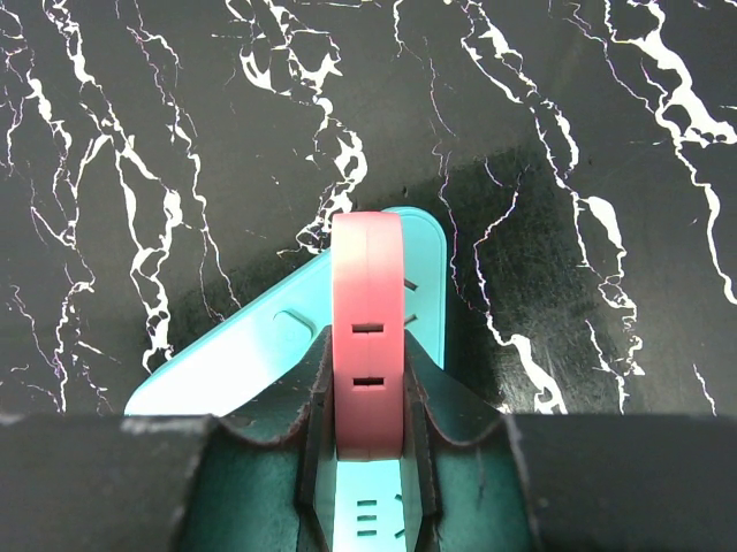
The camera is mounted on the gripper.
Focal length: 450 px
Q1. the surface at (707,171) or the pink plug located at (369,346) nearer to camera
Reply in plain English.
A1. The pink plug located at (369,346) is closest.

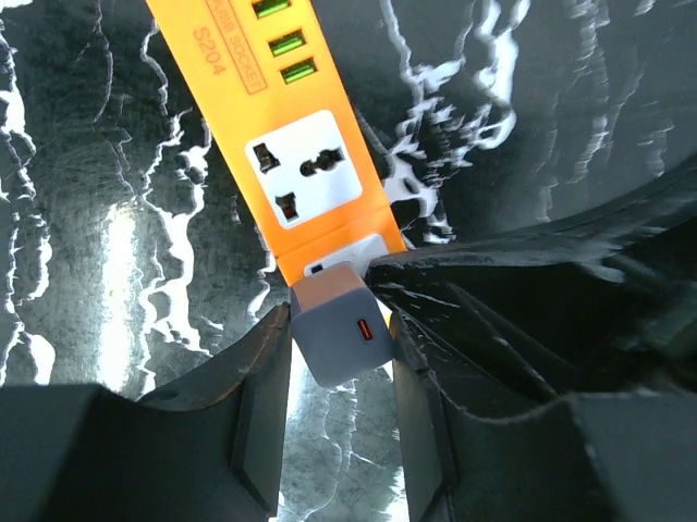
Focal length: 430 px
Q2. the grey plug located at (340,322) or the surface at (290,452) nearer to camera
Reply in plain English.
A2. The grey plug located at (340,322) is closest.

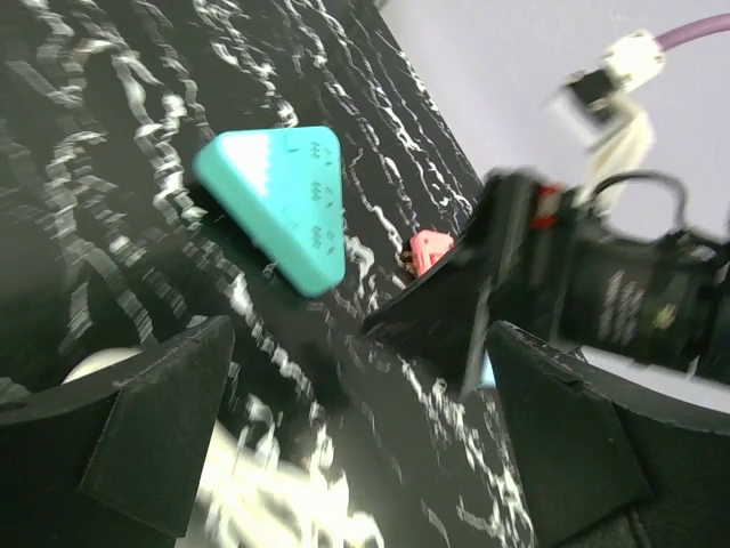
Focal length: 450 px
Q3. the teal socket block located at (278,200) or the surface at (104,470) nearer to camera
Reply in plain English.
A3. The surface at (104,470) is closest.

